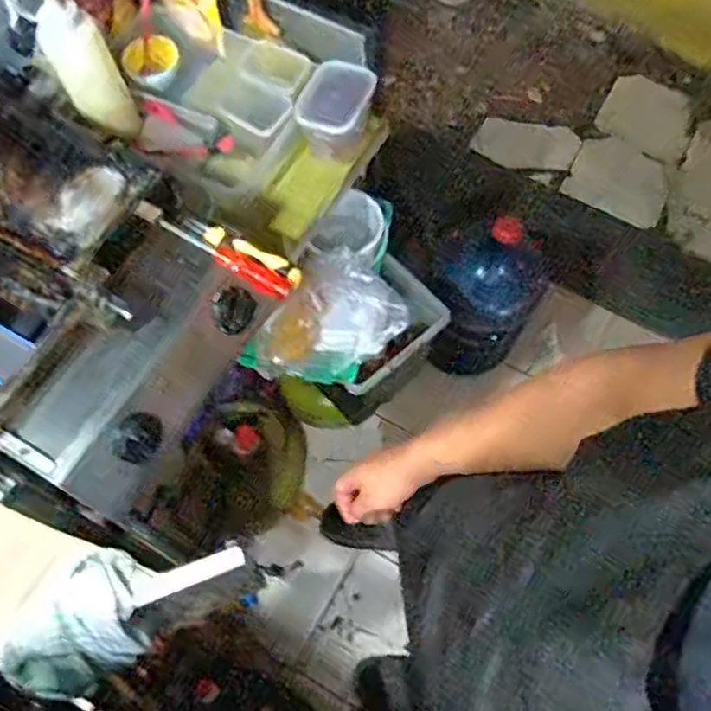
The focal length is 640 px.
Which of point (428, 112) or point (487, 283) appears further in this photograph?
point (428, 112)

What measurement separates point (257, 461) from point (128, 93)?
704mm

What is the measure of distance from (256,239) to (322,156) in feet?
0.553

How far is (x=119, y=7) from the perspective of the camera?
106.2cm

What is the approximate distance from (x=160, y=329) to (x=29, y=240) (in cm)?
16.7

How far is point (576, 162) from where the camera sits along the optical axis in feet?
6.518

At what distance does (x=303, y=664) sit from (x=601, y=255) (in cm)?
132.3

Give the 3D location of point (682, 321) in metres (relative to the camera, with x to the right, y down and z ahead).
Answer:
(0.886, -0.092, 1.724)

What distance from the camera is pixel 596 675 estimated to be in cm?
26.0

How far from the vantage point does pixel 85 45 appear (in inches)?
35.95

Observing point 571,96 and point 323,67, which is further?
point 571,96

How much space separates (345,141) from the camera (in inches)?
38.48

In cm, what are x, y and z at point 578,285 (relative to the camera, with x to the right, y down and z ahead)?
(59.7, -18.7, 170.7)

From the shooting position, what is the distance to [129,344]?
0.734m

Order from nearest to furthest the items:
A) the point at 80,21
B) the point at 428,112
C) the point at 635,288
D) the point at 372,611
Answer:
the point at 80,21, the point at 372,611, the point at 635,288, the point at 428,112

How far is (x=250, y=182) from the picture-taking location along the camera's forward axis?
102.5cm

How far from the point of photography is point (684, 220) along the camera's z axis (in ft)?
6.364

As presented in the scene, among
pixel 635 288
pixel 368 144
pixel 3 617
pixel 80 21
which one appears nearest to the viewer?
pixel 80 21

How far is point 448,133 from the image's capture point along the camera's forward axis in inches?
79.31

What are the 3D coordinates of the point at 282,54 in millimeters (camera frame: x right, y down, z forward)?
(-114, -469, 992)

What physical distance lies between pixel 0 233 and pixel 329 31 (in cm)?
60.3

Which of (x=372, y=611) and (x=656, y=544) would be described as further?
(x=372, y=611)

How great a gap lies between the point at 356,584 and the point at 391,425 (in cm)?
37.8
